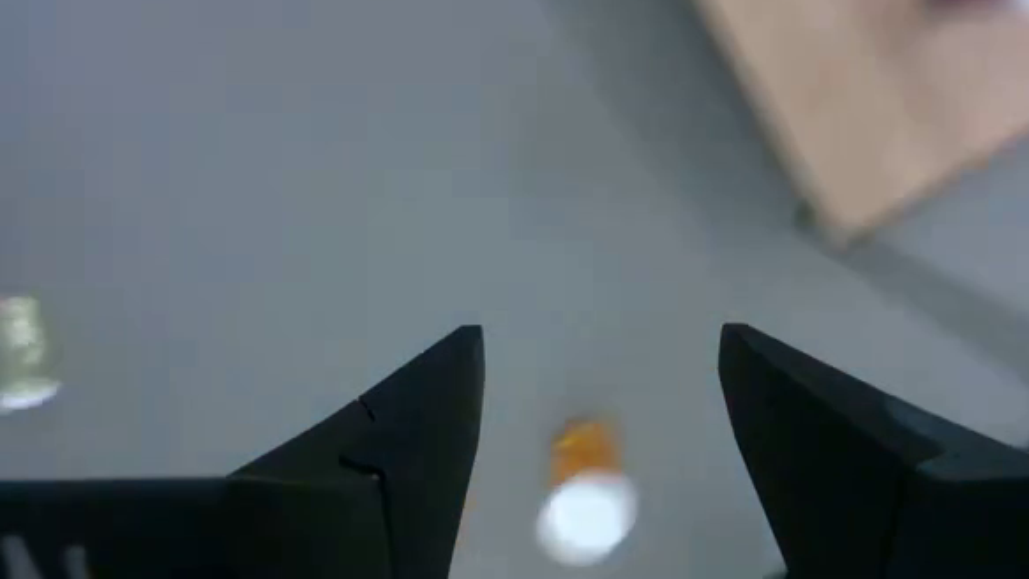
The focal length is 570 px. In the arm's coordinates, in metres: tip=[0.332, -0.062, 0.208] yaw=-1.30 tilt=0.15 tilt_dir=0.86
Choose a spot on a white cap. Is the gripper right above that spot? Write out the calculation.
White cap: at (586, 519)
Going straight down, the gripper lands at: (613, 205)
Error right in the picture ≈ -0.010 m
Error up in the picture ≈ -0.159 m
Picture right, in the arm's axes = (cos(yaw), sin(yaw)) = (cos(-1.30), sin(-1.30)) = (0.267, -0.964)
Picture up, in the arm's axes = (-sin(yaw), cos(yaw)) = (0.964, 0.267)
Move = error right × picture right + error up × picture up = -0.010 × (0.267, -0.964) + (-0.159) × (0.964, 0.267) = (-0.156, -0.033) m
New position = tip + move = (0.332, -0.062) + (-0.156, -0.033) = (0.176, -0.095) m
Distance to move = √((-0.156)² + (-0.033)²) = 0.159 m
Lined up (within 0.02 m)? 0.159 ≥ 0.02, so no
